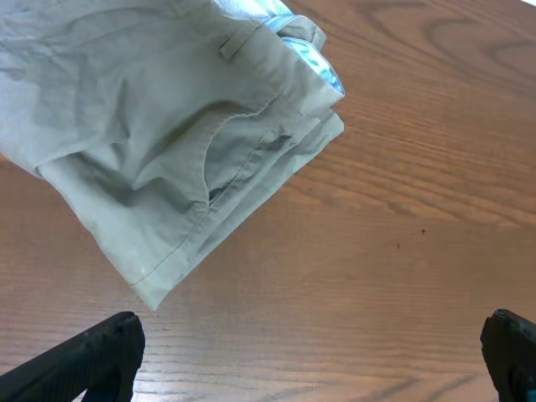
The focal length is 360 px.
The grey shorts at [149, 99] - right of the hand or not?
no
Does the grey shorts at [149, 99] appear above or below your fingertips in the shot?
Above.
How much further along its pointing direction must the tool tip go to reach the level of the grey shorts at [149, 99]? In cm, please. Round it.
Roughly 22 cm.
